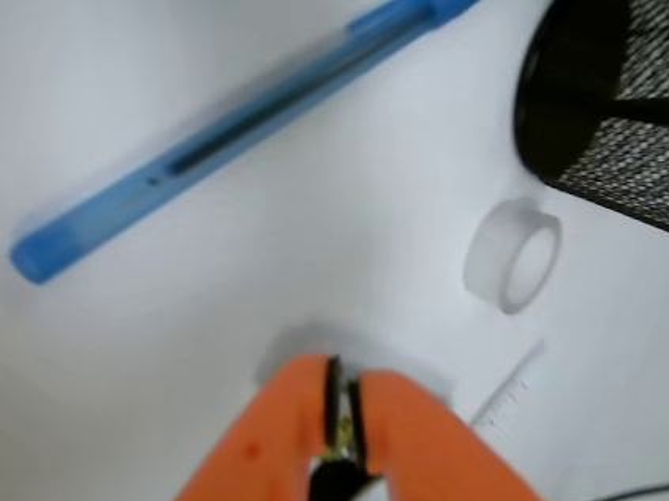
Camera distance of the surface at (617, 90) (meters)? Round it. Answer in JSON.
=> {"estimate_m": 0.19}
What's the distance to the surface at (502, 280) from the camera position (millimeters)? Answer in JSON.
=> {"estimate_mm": 204}
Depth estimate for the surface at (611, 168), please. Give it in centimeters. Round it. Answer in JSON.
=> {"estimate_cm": 19}
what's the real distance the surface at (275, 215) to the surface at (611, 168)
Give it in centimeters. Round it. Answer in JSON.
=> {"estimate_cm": 13}
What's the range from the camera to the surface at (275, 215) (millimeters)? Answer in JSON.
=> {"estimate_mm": 139}
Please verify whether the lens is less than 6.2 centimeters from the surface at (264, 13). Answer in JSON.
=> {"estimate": false}
